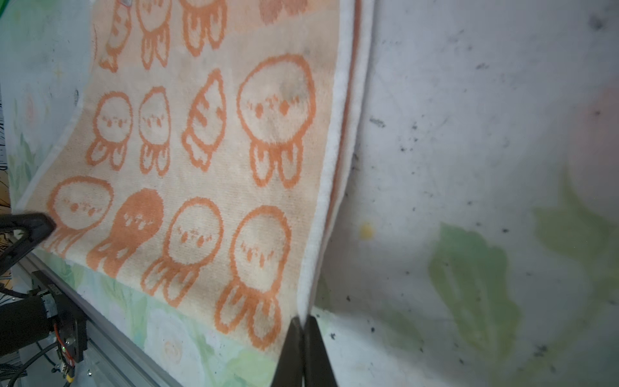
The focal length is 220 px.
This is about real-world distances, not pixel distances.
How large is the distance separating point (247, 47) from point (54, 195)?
0.236 meters

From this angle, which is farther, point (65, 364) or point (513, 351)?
point (65, 364)

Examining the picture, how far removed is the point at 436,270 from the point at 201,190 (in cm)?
14.1

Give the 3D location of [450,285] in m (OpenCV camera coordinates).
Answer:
(0.063, 0.032, 0.092)

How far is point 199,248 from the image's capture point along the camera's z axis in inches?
5.65

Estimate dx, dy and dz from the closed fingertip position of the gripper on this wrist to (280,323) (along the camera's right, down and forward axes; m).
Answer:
(-0.011, 0.007, 0.017)

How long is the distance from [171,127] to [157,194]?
0.049 metres

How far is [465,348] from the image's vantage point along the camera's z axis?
0.091 meters

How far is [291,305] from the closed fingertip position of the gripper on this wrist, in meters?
0.017

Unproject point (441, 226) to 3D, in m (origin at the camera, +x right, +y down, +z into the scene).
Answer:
(0.058, 0.009, 0.092)

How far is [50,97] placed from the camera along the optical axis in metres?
0.292

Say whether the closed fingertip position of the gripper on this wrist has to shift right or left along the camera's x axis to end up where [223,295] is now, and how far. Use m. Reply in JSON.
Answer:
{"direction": "left", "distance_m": 0.046}

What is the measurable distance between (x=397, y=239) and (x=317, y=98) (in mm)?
75

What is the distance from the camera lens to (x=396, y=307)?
0.103m

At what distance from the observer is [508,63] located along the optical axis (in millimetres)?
78

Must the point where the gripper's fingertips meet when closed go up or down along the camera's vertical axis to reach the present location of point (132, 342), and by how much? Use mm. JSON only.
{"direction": "down", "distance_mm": 92}

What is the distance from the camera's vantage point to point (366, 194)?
105mm

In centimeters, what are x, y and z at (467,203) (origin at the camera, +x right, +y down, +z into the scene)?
(6.6, 0.0, 8.7)

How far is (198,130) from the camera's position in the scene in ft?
0.478

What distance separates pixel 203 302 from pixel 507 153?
16.0 cm

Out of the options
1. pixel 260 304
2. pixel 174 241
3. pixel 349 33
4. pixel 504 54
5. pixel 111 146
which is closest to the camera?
pixel 504 54

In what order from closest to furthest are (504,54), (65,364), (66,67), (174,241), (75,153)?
(504,54) < (174,241) < (75,153) < (66,67) < (65,364)

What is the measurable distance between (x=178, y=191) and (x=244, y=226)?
0.065 metres

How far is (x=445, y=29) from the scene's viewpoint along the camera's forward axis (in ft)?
0.281

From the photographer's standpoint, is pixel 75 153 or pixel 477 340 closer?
pixel 477 340

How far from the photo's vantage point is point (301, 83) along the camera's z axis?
110 millimetres

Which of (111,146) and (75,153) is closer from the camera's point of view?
(111,146)
